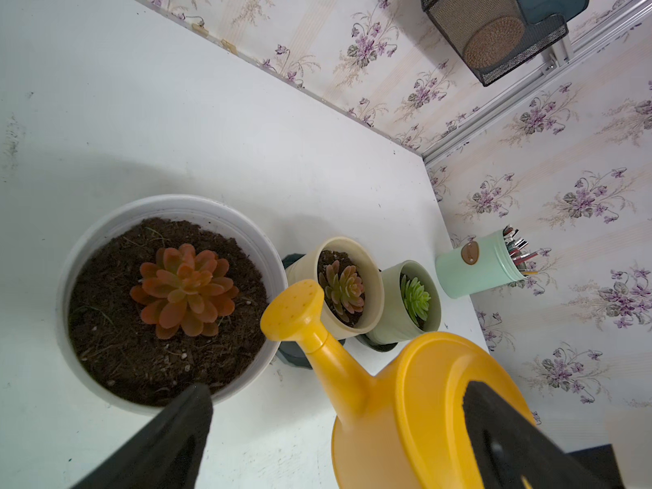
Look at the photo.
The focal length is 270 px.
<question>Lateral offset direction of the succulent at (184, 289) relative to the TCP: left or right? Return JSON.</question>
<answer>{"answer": "left"}</answer>
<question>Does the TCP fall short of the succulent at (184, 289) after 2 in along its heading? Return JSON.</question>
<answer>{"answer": true}</answer>
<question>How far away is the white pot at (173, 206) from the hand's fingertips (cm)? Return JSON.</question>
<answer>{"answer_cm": 17.2}</answer>
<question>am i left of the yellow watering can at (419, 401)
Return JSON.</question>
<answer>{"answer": true}</answer>
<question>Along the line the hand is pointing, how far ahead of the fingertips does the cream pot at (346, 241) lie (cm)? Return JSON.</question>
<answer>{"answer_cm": 22.6}</answer>
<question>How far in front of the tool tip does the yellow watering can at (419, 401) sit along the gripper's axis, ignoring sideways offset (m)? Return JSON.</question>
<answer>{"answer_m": 0.034}</answer>
